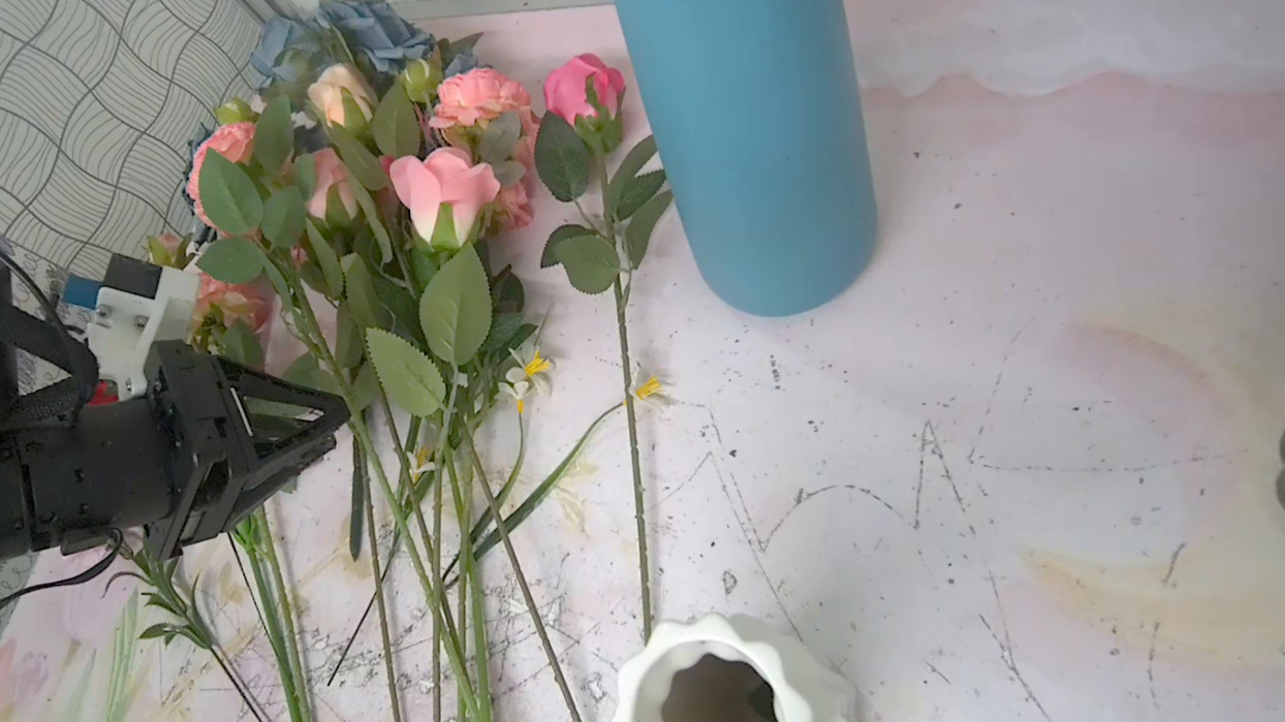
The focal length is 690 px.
Q: Comparing closeness to the camera, which of these claims is accurate: the pink flower near (435, 182) is nearer or the blue vase near (731, 19) is nearer?
A: The blue vase is nearer.
Q: Which word wrongly describes where the pink flower near (435, 182) is relative to the blue vase near (731, 19), right or left?
A: Right.
Q: To shift a digital zoom from framing the small white vase near (731, 638) to framing the pink flower near (435, 182), which horizontal direction must the view pan in the image, left or right?
A: Left.
Q: In a depth map coloured red for near and blue for far, would the pink flower near (435, 182) be redder than the blue vase near (731, 19)?
A: No.
